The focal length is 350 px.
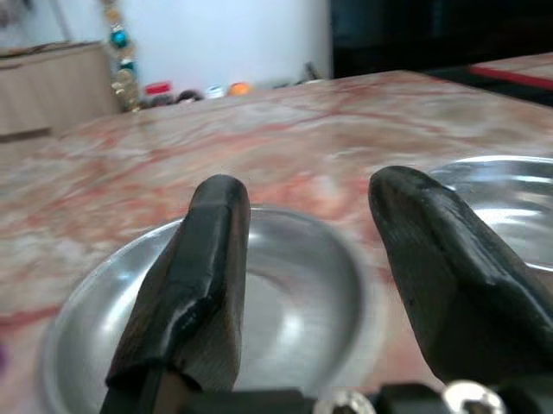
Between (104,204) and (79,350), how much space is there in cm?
24.7

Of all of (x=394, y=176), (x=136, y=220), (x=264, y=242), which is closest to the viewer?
(x=394, y=176)

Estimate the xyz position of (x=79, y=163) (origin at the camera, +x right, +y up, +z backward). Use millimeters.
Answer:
(-325, 71, -574)

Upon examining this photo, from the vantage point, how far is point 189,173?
1.501 ft

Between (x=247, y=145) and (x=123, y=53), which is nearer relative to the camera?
(x=247, y=145)

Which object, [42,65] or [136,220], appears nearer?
[136,220]

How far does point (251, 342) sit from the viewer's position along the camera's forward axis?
0.622 ft

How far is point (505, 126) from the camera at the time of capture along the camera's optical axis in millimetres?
492

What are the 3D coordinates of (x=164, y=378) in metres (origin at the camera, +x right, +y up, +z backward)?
(-0.018, -0.028, -0.056)

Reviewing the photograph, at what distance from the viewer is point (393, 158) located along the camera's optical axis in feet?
1.383

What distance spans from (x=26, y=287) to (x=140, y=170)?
0.254 meters

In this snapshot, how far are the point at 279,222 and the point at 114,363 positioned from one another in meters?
0.190

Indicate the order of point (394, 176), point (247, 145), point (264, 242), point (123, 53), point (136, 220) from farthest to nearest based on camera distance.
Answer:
point (123, 53) > point (247, 145) > point (136, 220) > point (264, 242) > point (394, 176)

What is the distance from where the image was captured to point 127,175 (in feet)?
1.601

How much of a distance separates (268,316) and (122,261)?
0.360 feet

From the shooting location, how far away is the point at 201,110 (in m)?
0.824

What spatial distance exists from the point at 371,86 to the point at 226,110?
1.185ft

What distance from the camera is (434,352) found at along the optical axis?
7.2 centimetres

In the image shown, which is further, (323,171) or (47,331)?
(323,171)

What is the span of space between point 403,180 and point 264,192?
29.1 cm

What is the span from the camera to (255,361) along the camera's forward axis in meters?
0.179

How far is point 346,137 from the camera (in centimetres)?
51.6

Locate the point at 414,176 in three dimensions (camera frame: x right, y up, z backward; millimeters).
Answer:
(34, 7, -86)
